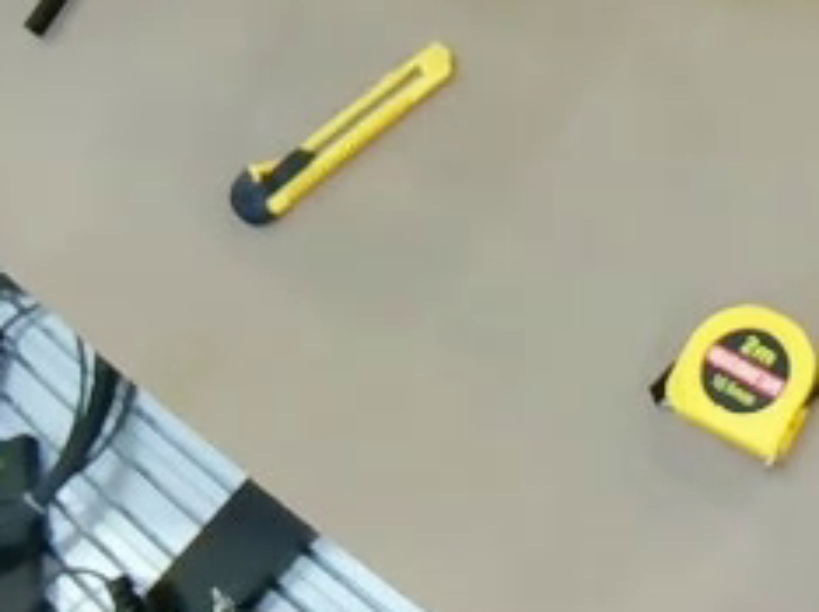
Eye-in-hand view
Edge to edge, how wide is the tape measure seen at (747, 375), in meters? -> About 0.062 m.
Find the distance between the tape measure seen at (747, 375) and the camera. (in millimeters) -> Roughly 535 mm.
